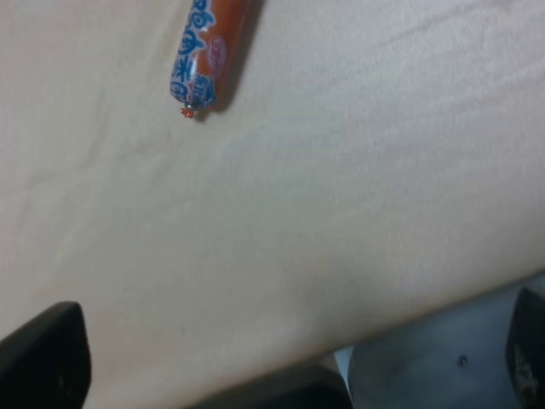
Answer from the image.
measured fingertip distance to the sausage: 191 millimetres
